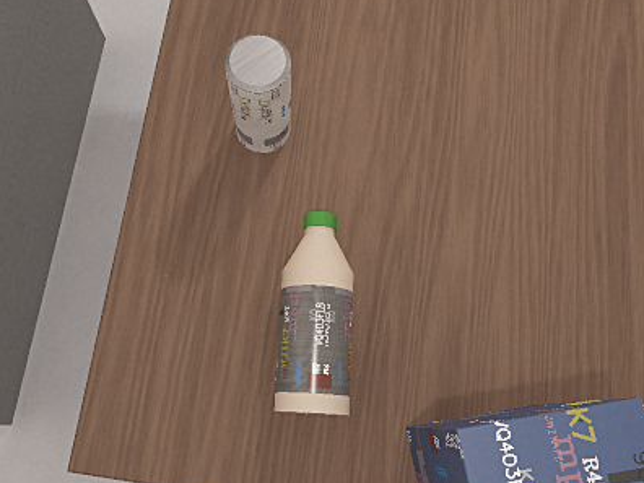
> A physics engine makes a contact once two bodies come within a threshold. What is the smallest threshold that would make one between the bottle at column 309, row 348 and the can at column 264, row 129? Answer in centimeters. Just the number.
7.9
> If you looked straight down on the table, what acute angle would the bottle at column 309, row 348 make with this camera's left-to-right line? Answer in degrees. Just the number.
88
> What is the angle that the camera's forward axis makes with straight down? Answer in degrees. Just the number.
15
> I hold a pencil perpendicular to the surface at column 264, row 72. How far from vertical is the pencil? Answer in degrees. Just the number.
0
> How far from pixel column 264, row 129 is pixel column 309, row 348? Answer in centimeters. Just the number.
19.8
